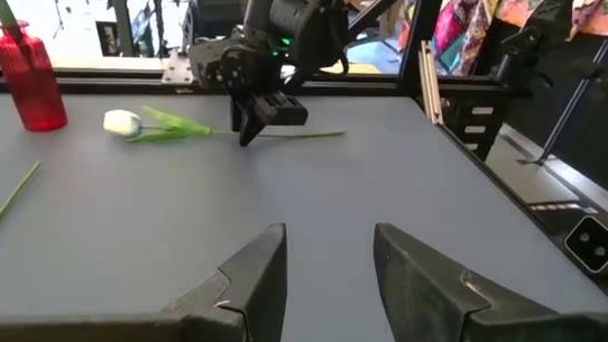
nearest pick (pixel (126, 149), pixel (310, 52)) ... pixel (310, 52)
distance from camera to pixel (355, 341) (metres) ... 0.280
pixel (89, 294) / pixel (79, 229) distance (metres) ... 0.083
